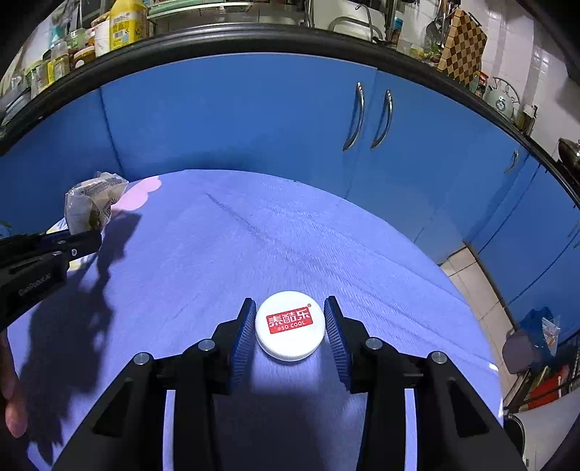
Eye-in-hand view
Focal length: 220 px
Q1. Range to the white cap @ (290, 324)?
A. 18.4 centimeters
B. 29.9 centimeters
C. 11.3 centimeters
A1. C. 11.3 centimeters

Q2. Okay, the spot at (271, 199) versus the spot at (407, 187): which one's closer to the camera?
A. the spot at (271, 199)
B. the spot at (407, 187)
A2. A. the spot at (271, 199)

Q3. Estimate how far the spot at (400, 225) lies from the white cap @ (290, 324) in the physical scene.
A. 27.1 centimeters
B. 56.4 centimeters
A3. B. 56.4 centimeters

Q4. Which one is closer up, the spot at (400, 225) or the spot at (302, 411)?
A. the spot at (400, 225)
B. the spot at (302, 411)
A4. B. the spot at (302, 411)

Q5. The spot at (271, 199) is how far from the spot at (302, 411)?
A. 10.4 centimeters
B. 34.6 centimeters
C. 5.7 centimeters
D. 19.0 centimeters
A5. D. 19.0 centimeters

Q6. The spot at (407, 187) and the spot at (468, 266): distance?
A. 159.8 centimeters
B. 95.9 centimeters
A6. B. 95.9 centimeters

